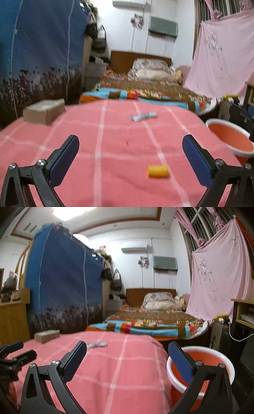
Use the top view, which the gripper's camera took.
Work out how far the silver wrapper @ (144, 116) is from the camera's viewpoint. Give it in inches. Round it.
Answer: 13
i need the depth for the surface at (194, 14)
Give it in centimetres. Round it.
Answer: 159
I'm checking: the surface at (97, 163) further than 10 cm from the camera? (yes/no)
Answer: yes
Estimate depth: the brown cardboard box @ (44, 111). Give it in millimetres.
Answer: 247
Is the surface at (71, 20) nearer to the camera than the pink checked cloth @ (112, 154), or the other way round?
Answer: pink checked cloth @ (112, 154)
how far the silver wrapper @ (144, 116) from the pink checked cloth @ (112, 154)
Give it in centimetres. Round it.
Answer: 17
